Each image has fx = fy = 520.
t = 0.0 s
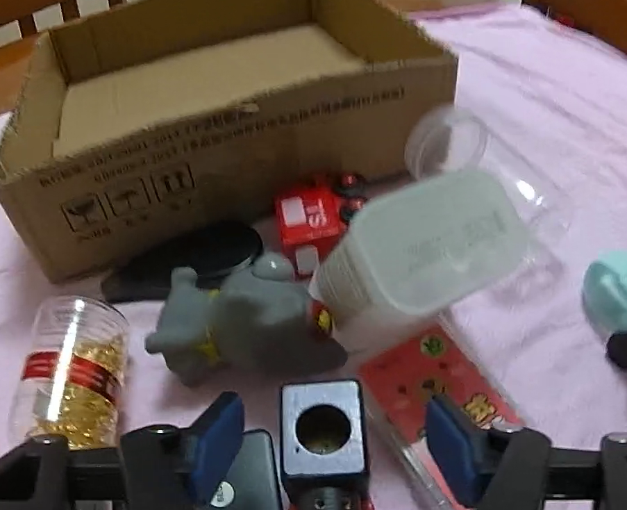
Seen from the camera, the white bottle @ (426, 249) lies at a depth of 16.4 centimeters.
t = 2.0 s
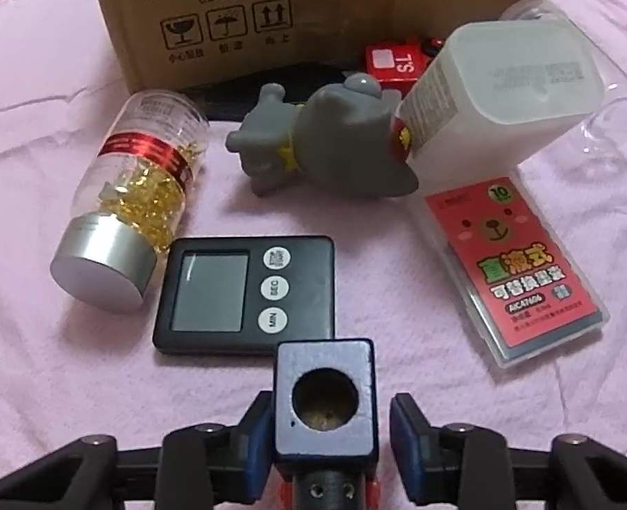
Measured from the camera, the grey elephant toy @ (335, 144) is 19.4 centimeters away.
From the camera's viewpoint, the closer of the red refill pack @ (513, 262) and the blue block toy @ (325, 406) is the blue block toy.
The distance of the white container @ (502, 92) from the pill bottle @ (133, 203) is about 13.8 centimeters.
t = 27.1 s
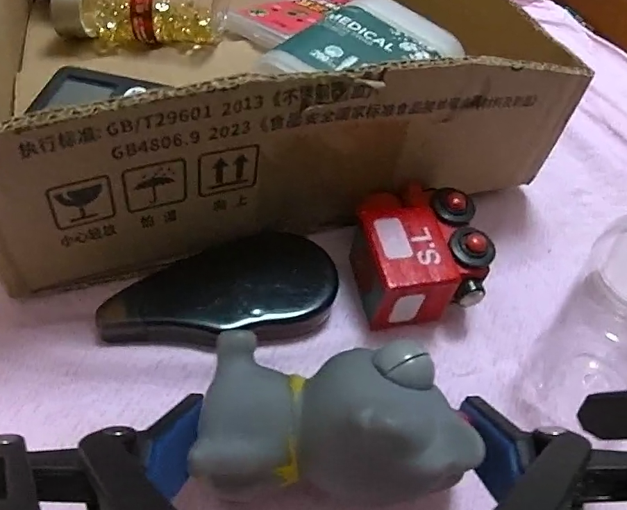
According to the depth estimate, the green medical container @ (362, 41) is 20.5 centimeters from the camera.
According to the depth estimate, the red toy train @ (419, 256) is 17.8 centimeters from the camera.
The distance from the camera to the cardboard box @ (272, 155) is 16.5 centimeters.
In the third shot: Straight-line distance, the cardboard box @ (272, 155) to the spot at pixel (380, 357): 7.6 centimeters.
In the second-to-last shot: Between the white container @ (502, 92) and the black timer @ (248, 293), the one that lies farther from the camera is the black timer.
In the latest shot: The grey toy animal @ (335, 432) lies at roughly 11.2 centimeters from the camera.
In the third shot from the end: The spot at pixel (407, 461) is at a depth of 18.4 centimeters.
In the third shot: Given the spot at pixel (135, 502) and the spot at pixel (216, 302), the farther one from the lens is the spot at pixel (216, 302).
